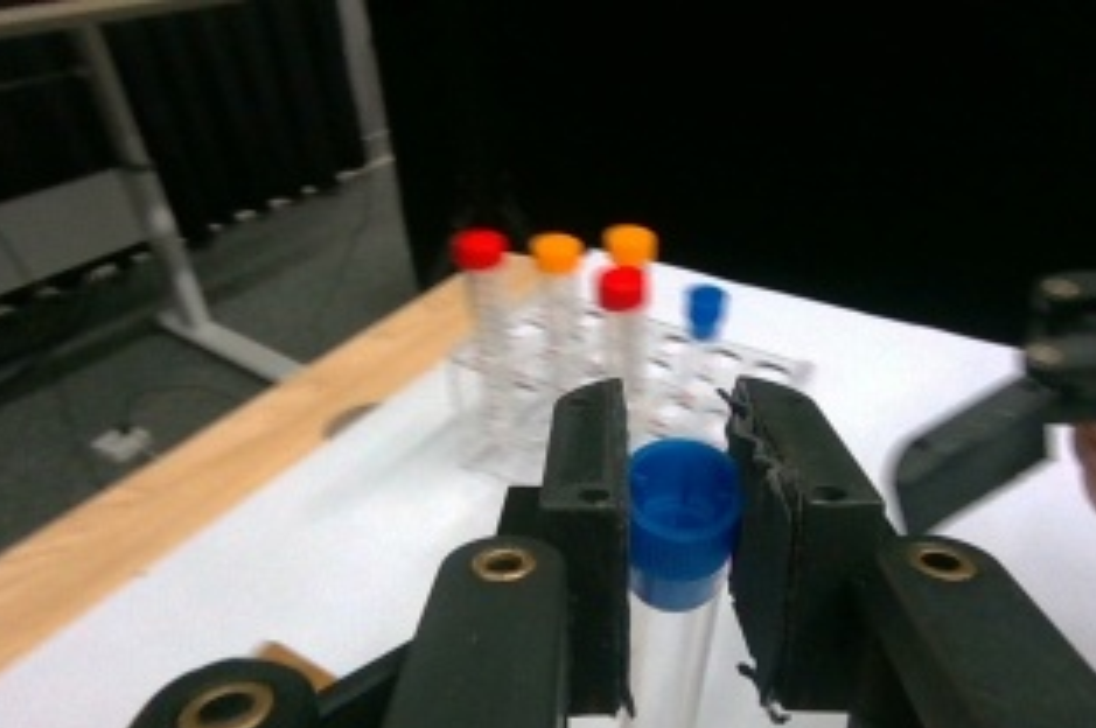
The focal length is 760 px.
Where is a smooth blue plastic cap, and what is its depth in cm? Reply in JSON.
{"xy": [684, 484], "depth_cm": 9.2}
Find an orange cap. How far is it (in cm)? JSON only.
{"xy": [558, 250], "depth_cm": 33.7}
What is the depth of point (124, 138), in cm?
144.3
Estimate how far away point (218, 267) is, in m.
2.04
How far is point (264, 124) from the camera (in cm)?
220.5
